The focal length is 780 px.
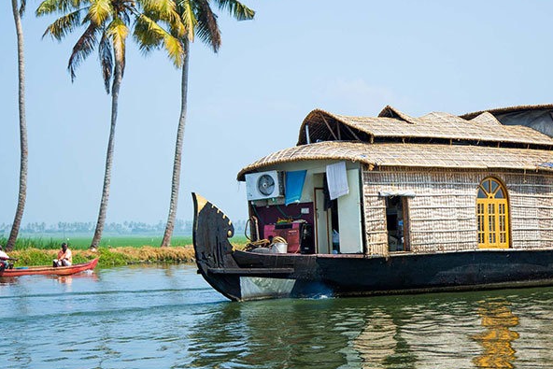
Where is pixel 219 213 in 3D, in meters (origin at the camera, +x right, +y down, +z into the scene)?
(-1.00, 0.52, 14.12)

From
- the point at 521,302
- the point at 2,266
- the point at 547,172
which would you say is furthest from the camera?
the point at 2,266

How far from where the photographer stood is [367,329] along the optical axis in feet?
34.6

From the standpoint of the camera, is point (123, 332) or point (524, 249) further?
point (524, 249)

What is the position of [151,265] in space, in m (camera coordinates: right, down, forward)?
(-4.62, 3.05, 29.55)

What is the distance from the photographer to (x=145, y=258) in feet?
99.3

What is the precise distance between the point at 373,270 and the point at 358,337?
446cm

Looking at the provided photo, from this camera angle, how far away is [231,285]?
14.1m

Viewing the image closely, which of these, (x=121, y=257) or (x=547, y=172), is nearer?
(x=547, y=172)

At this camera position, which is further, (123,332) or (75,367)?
(123,332)

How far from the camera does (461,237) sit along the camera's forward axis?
585 inches

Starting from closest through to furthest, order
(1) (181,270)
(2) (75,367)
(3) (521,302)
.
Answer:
(2) (75,367) → (3) (521,302) → (1) (181,270)

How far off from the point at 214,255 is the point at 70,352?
459cm

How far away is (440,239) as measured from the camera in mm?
14660

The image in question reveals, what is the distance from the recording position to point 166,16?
29195 mm

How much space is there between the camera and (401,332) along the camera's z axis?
10.2 m

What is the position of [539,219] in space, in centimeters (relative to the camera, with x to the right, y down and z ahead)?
(555, 73, 1595)

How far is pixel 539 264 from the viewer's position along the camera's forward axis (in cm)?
1588

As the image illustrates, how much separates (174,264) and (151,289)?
479 inches

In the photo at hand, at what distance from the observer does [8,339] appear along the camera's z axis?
35.5ft

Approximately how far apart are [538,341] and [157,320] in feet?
19.8

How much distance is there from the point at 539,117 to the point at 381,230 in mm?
6968

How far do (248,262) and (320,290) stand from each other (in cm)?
145
